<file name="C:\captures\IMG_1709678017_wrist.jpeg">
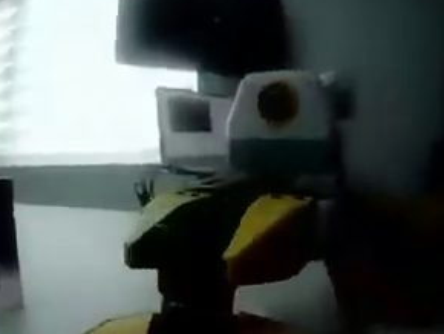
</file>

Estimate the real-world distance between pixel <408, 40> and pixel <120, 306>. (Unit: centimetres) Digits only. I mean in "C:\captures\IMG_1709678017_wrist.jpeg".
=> 134.3
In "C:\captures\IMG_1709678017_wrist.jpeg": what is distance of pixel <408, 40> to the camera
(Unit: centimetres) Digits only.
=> 109.3
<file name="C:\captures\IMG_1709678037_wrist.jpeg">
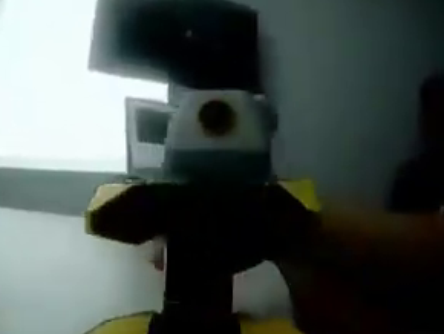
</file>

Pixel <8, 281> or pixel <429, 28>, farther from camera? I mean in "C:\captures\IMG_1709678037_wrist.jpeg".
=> pixel <429, 28>
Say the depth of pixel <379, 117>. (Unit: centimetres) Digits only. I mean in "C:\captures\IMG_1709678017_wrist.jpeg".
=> 113.6
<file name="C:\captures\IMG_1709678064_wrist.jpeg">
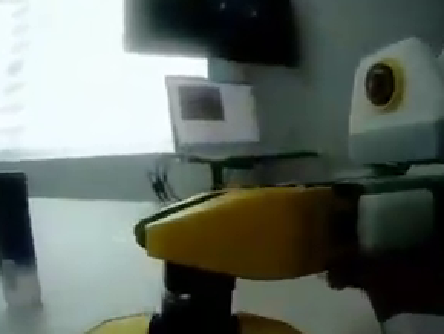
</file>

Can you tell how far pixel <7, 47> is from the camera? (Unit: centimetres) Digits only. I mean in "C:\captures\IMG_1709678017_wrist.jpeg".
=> 155.6
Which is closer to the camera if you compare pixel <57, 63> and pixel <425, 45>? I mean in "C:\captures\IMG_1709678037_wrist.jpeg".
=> pixel <425, 45>
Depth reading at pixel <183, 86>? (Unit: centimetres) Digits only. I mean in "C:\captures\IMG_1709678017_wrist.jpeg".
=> 132.6
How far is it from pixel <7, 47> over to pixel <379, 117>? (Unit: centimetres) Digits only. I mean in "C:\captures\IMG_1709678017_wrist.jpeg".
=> 199.1
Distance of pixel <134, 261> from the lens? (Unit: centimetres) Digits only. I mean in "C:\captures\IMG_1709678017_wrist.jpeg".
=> 10.2
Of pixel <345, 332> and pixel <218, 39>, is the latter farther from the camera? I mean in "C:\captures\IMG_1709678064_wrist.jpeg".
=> Yes
